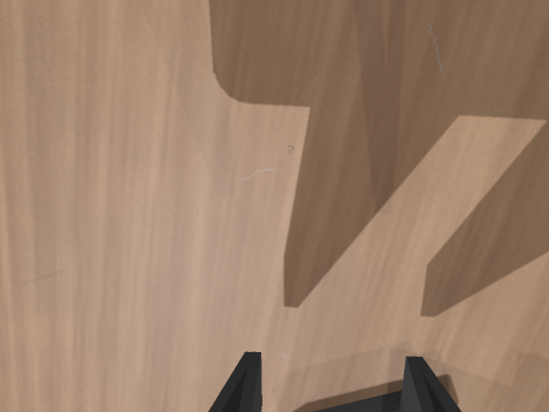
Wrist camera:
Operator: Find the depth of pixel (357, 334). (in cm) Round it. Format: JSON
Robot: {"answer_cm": 12}
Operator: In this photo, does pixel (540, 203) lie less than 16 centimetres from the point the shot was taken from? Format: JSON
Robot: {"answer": true}
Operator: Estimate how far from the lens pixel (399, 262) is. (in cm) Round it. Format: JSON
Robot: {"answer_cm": 11}
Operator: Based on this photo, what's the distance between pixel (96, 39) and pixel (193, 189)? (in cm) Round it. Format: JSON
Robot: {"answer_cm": 3}
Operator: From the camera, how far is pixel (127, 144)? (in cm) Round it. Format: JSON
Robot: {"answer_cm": 11}
